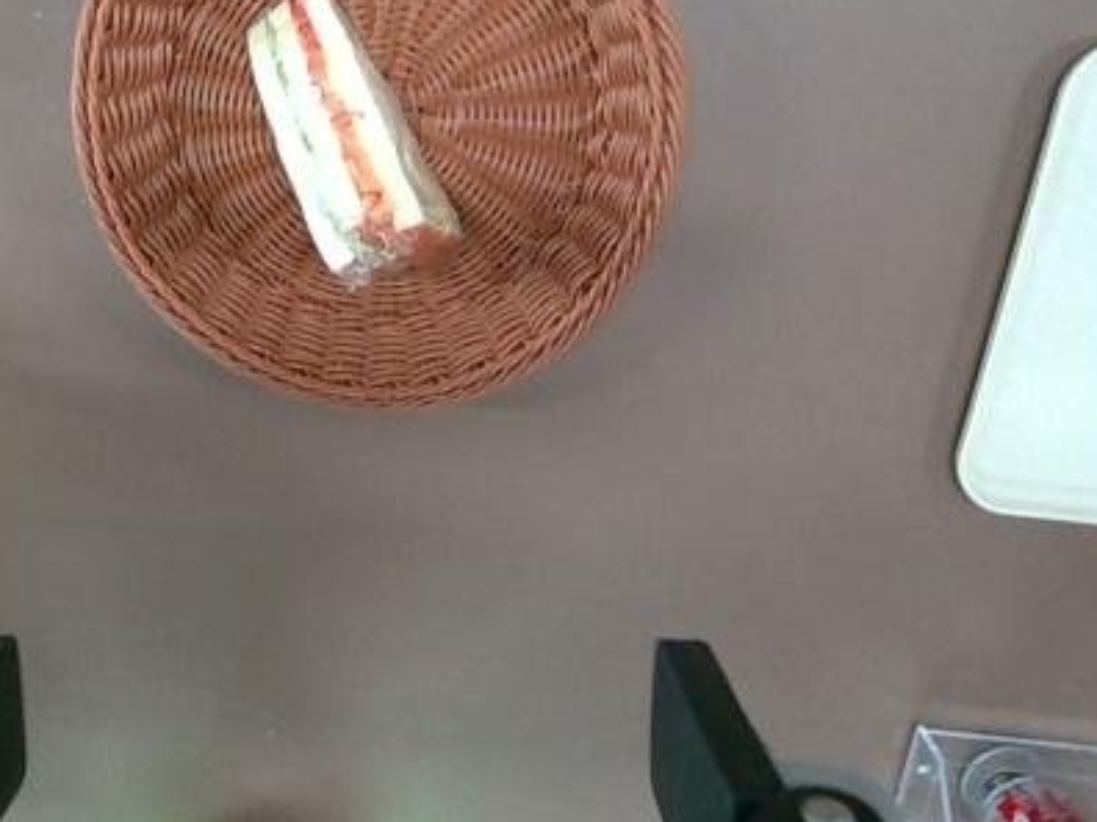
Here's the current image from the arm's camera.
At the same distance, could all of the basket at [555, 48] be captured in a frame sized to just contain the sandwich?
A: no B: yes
A
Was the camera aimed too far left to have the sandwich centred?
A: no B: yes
A
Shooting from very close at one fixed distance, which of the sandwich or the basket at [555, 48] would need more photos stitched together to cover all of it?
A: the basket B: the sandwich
A
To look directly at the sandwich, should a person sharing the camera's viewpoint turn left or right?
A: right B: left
B
